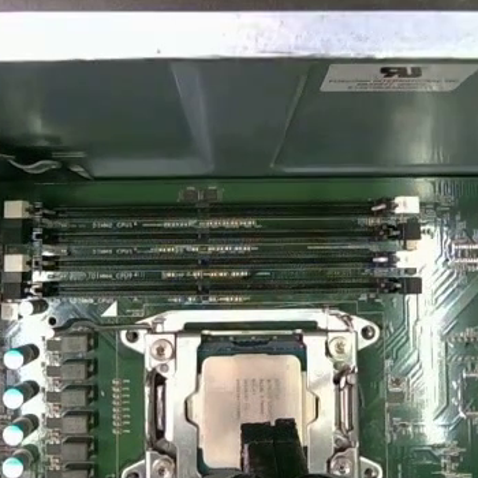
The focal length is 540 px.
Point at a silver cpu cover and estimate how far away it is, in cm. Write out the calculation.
Position in the image: (197, 411)
Opposite edges: (145, 398), (357, 398)
Apparent size = 357 − 145 = 212 px
Real size ≈ 8.2 cm
Distance = focal length × real size ÷ apparent size = 540 × 8.2 ÷ 212 = 20.9 cm
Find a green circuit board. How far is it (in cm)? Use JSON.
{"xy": [470, 361], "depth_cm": 21.8}
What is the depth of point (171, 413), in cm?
20.8
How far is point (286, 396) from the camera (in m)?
0.207
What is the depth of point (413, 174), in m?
0.220
